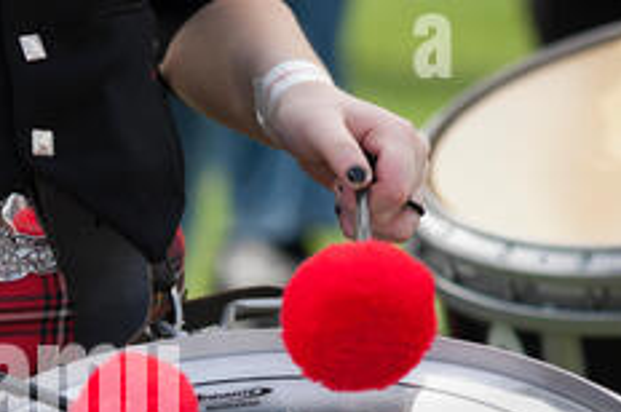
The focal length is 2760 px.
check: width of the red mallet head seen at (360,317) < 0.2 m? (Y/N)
Y
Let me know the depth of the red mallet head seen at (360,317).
Around 1.69 m
